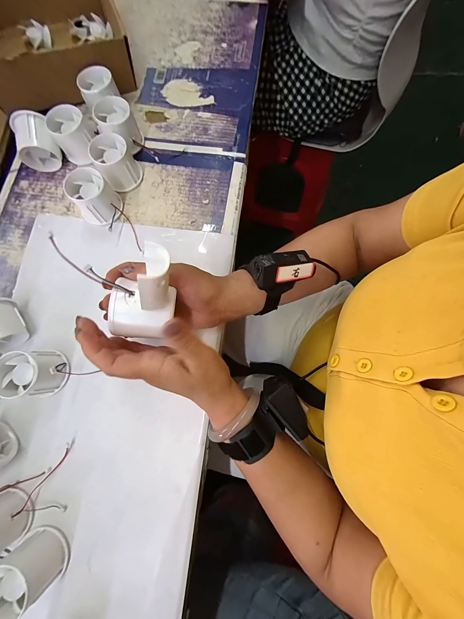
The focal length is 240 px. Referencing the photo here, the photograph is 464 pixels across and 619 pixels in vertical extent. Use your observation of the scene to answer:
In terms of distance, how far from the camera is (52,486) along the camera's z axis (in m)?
0.28

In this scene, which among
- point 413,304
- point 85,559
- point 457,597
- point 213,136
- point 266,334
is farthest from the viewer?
point 266,334

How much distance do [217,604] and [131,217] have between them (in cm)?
67.3

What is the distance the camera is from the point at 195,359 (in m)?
0.21

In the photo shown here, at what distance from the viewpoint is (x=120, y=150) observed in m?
0.34

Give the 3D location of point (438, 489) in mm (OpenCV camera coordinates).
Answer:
(126, 110, 150)

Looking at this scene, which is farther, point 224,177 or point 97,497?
point 224,177

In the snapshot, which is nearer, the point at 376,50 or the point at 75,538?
the point at 75,538

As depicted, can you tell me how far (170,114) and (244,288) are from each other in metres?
0.34

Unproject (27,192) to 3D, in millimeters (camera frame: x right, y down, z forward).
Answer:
(-308, -176, 368)

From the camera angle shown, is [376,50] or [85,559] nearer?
[85,559]

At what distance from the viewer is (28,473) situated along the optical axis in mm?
288

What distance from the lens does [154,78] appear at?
1.375 ft

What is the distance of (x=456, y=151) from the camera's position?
118.1 centimetres

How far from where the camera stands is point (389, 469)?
176 millimetres

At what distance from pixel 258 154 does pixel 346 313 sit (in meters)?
0.75

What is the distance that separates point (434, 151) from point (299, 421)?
160.4 cm

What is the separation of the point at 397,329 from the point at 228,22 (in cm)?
60.5

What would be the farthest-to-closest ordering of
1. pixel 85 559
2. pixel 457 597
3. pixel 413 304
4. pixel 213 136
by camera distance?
pixel 213 136 > pixel 85 559 > pixel 413 304 > pixel 457 597

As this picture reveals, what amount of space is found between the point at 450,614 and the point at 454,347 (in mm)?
148

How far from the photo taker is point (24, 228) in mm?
357

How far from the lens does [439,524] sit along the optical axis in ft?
0.48

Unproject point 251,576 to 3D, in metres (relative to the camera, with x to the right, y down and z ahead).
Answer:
(0.036, 0.490, 0.449)
